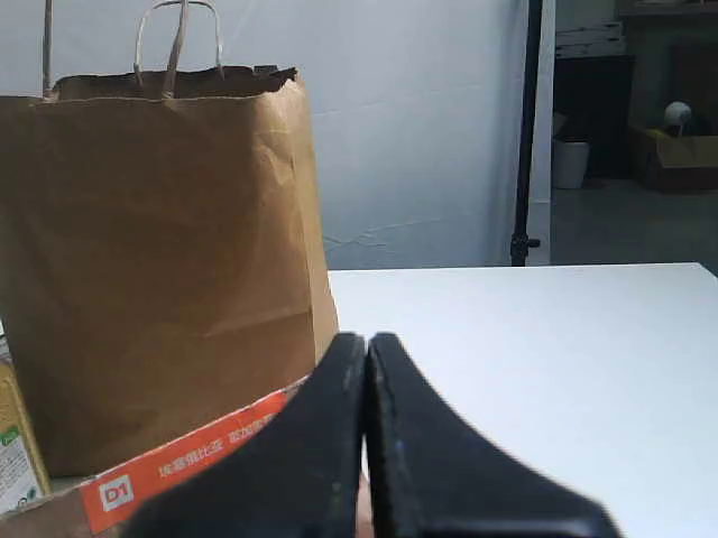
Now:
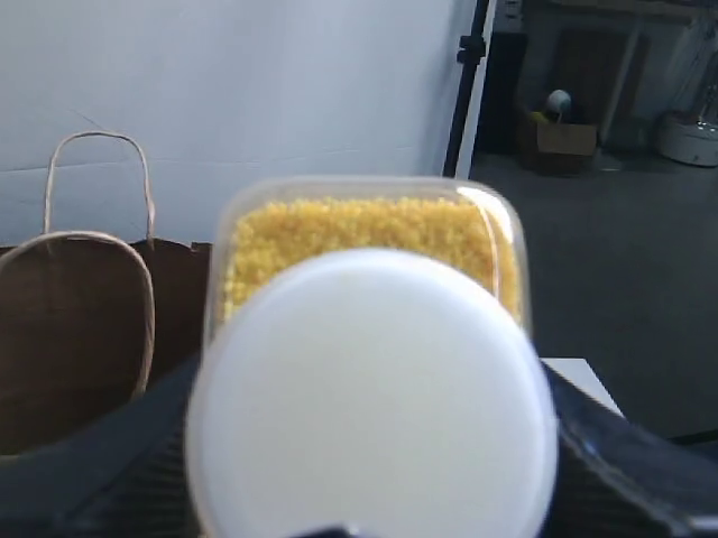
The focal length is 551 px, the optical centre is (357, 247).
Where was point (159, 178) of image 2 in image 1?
hidden
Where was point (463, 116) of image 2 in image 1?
[535, 39]
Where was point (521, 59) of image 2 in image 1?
[629, 79]
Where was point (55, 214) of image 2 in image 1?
hidden
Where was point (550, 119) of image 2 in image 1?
[671, 134]
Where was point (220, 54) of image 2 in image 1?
[297, 6]
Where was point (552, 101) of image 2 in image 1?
[670, 114]
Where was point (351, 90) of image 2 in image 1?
[419, 27]
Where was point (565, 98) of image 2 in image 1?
[685, 109]
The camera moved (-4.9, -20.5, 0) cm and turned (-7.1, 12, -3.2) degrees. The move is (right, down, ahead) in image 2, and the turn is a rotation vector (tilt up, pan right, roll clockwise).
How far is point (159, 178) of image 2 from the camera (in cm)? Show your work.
Match in image 1: hidden, so can't triangulate
Estimated depth ≈ 79.5 cm
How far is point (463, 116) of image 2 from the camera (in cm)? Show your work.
Match in image 1: (535, 39)
Lens distortion: small
Corrected for the turn = (535, 39) rotated by (7.1, -12, 3.2) degrees = (433, -24)
Shift in y = -24 − 116 = -140 px
Pixels from centre = -24 − 247 = -271 px
Depth = (focal length × move down − pixels from centre × move ahead) ÷ shift = (551 × (-20.5) − (-271) × 0) ÷ (-140) = (-11295.5 − 0) ÷ (-140) = -11295.5 ÷ (-140) = 80.7 cm
